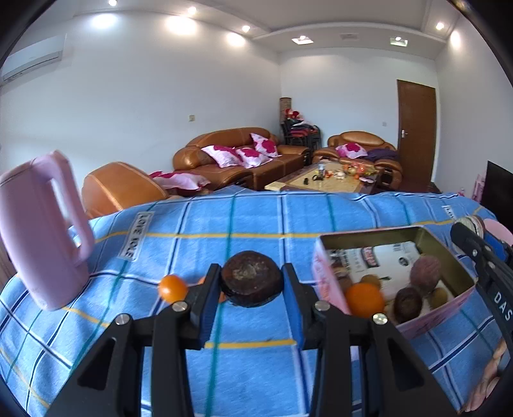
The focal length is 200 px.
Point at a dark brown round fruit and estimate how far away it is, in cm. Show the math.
Position in the image: (252, 280)
Edges: (225, 295), (275, 263)
Apparent span = √((275 − 225)² + (295 − 263)²) = 59 px
Physical span ≈ 3.5 cm
Depth = focal length × physical span ÷ apparent span = 200 × 3.5 ÷ 59 = 11.9 cm
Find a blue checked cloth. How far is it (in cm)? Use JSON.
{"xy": [253, 371], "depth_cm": 13.4}
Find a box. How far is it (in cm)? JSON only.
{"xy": [328, 281], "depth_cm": 18.1}
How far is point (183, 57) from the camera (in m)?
1.872
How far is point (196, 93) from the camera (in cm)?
226.0
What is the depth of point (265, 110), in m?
3.494
